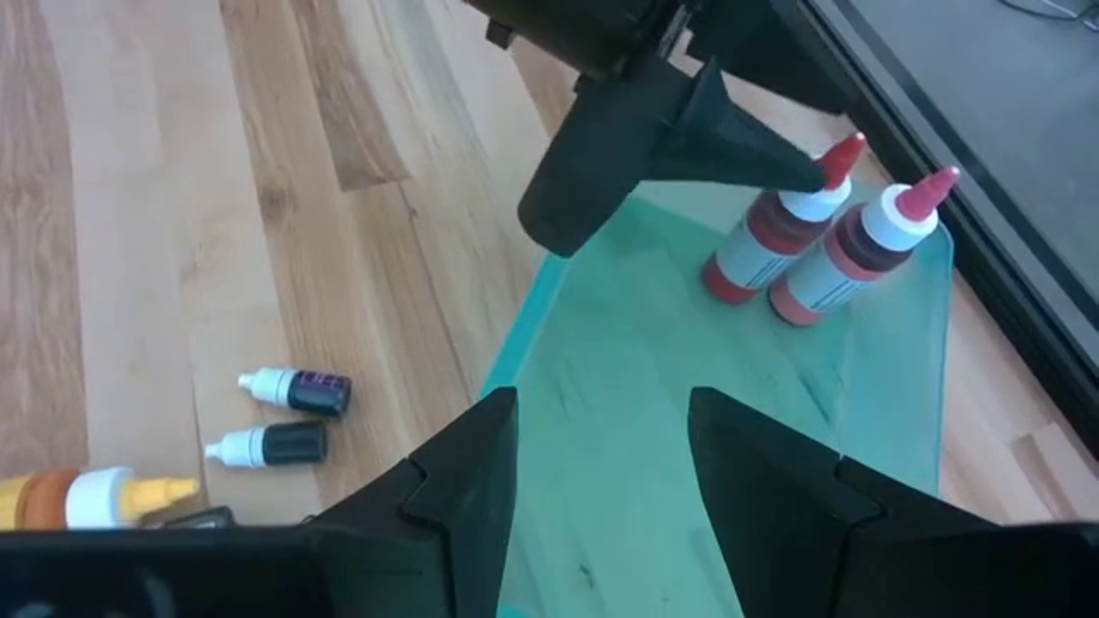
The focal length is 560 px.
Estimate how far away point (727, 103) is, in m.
0.197
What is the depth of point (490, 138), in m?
0.348
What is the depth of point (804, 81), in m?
0.234
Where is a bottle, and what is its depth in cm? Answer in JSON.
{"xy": [868, 246], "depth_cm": 25.1}
